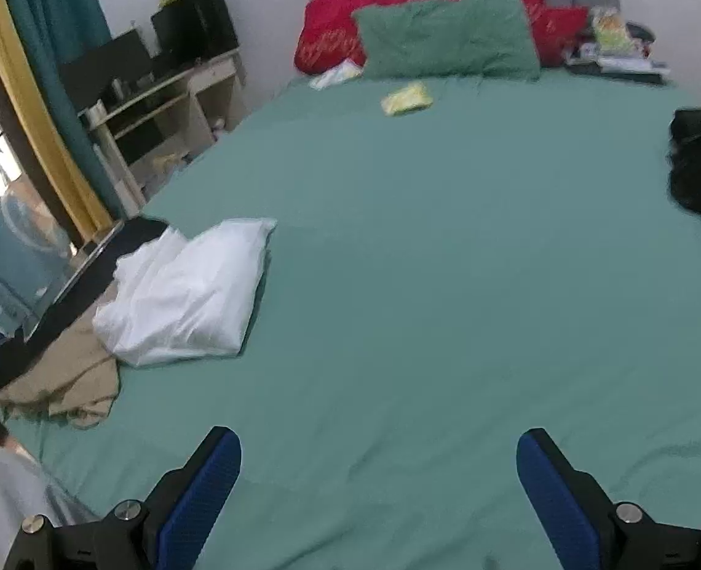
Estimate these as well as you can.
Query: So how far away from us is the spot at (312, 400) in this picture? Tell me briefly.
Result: It's roughly 0.304 meters from the lens.
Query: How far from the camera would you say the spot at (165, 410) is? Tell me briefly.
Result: The spot at (165, 410) sits about 0.336 meters away.
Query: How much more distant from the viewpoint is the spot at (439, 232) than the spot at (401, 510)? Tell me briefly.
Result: Approximately 0.206 meters.
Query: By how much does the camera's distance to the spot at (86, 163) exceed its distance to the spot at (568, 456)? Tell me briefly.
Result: 1.095 meters, approximately.
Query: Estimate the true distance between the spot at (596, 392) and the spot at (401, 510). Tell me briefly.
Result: Around 0.171 meters, point to point.
